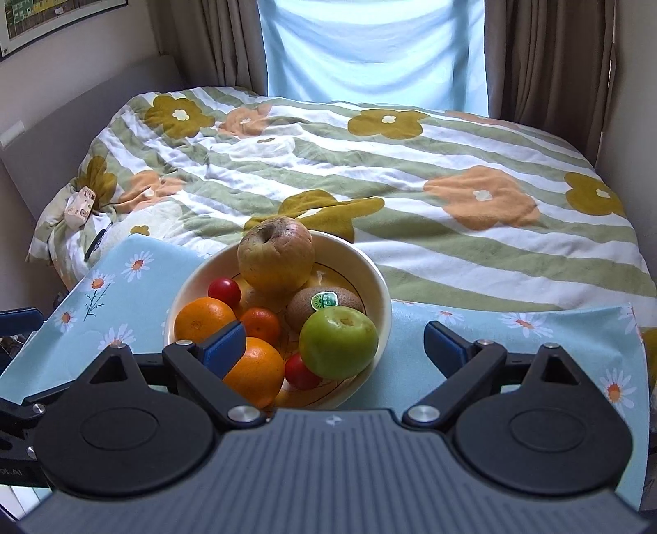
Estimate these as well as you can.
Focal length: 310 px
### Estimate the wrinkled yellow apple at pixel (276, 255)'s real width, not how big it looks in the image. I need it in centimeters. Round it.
roughly 7 centimeters

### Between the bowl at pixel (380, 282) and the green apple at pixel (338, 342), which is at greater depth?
It's the bowl.

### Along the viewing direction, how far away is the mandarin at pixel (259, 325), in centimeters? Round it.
Somewhere near 24 centimeters.

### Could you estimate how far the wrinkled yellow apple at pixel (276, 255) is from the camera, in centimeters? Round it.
Its depth is about 25 centimeters.

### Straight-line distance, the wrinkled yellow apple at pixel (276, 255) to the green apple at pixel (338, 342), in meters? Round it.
About 0.10 meters apart.

